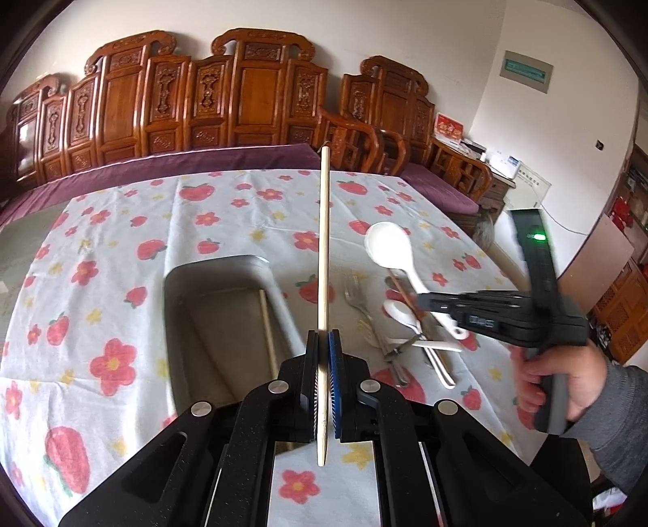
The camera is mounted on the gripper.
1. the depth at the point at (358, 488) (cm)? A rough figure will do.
Around 17cm.
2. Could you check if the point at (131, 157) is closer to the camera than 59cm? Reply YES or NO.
NO
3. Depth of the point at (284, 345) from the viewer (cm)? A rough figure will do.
Close to 26cm.
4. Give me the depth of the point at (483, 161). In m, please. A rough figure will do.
Estimated at 1.44m.
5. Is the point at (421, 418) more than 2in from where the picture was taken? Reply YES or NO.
YES
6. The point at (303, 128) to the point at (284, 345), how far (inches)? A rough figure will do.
It's about 47in.
